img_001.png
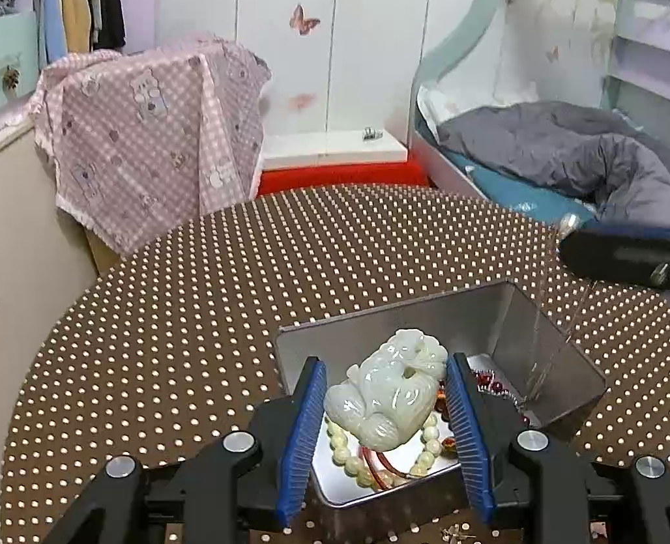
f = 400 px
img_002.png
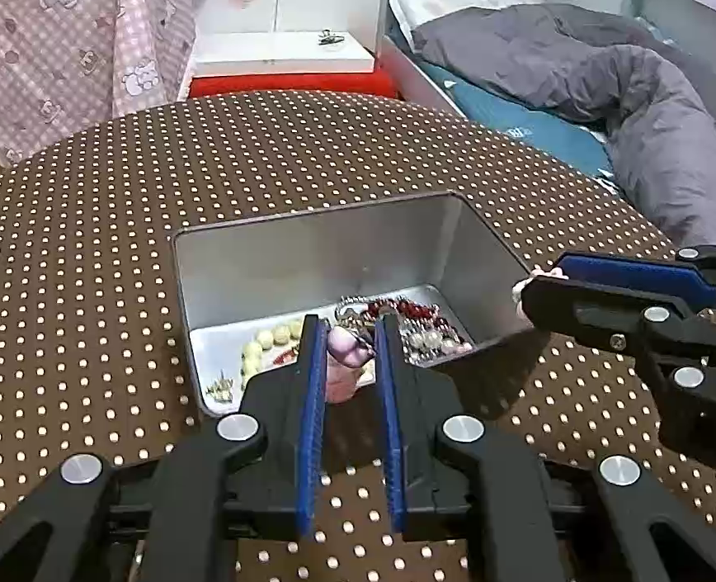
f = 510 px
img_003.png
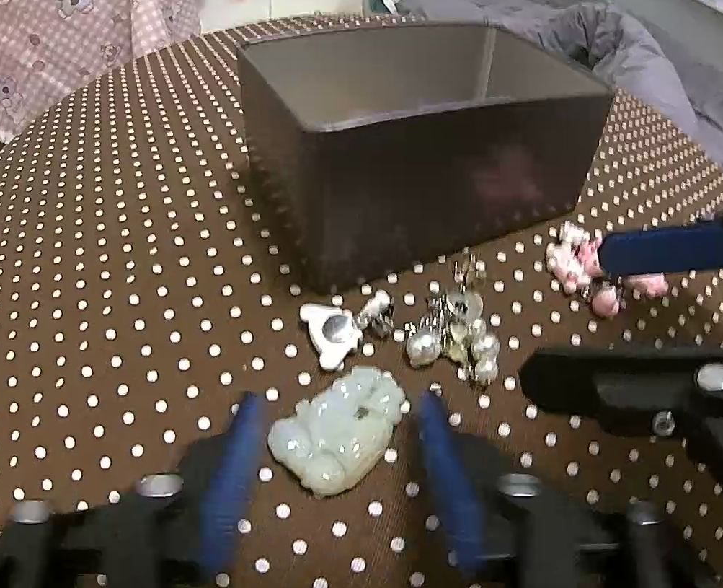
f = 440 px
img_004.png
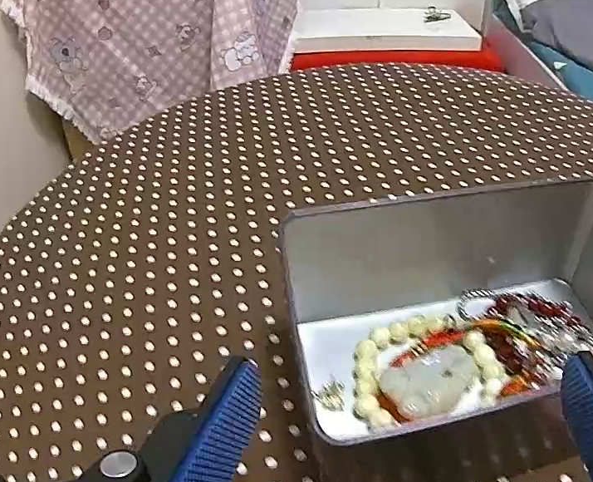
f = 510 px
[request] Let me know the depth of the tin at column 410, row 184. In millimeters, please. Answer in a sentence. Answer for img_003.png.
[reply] The tin at column 410, row 184 lies at roughly 139 millimetres from the camera.
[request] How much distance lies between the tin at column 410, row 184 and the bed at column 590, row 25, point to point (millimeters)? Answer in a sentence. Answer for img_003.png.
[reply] The distance separating the tin at column 410, row 184 and the bed at column 590, row 25 is roughly 1162 millimetres.
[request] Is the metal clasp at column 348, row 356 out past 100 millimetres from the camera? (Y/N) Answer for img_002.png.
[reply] Y.
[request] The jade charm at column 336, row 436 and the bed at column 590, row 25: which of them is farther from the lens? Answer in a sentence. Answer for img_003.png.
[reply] Comparing the bed at column 590, row 25 and the jade charm at column 336, row 436, the more distant object is the bed.
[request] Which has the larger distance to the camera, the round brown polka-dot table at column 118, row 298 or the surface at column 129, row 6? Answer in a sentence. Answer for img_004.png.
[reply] Checking the round brown polka-dot table at column 118, row 298 against the surface at column 129, row 6, the farther from the camera turns out to be the surface at column 129, row 6.
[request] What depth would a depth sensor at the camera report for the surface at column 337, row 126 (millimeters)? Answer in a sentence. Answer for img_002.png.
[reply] Measured from the camera, the surface at column 337, row 126 is 416 millimetres away.
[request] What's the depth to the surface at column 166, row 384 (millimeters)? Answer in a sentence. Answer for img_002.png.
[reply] Relative to the camera, the surface at column 166, row 384 sits at a depth of 224 millimetres.
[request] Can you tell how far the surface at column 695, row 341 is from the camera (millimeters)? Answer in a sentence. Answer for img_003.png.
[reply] Seen from the camera, the surface at column 695, row 341 lies at a depth of 151 millimetres.
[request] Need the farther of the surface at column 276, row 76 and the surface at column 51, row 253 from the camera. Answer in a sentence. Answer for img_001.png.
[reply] Of the surface at column 276, row 76 and the surface at column 51, row 253, the camera is farther from the surface at column 276, row 76.
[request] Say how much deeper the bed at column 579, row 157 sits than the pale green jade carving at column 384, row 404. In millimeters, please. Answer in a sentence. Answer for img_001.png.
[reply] Subtracting the depth of the pale green jade carving at column 384, row 404 from that of the bed at column 579, row 157 gives 915 millimetres.
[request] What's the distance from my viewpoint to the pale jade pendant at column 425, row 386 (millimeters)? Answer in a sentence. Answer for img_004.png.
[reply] The pale jade pendant at column 425, row 386 is at a depth of 194 millimetres.
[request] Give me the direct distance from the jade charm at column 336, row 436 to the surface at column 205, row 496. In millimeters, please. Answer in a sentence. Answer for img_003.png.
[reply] The real-world distance between the jade charm at column 336, row 436 and the surface at column 205, row 496 is approximately 50 millimetres.
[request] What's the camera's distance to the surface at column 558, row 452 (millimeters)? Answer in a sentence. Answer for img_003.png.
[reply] The surface at column 558, row 452 is at a depth of 123 millimetres.
